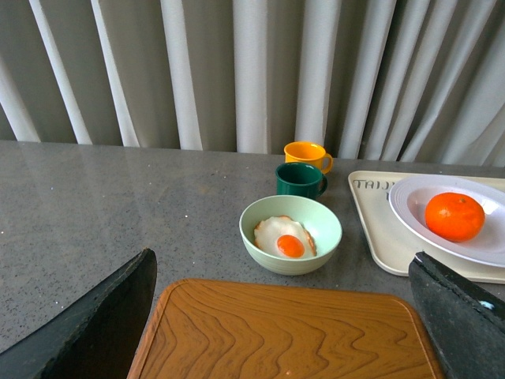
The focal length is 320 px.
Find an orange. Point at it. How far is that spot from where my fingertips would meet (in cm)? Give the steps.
Where the fingertips would meet: at (279, 260), depth ≈ 10.2 cm
Orange: at (454, 216), depth ≈ 42.1 cm
Forward = object depth - fingertip depth = 42.1 - 10.2 = 31.9 cm
Right of the fingertips ≈ 26.5 cm
Down from the fingertips ≈ 1.0 cm
Distance = √(forward² + right² + down²) = √(31.9² + 26.5² + 1.0²) = 41.5 cm
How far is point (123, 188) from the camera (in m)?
0.574
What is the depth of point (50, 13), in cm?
55.9
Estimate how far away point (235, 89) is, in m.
0.644
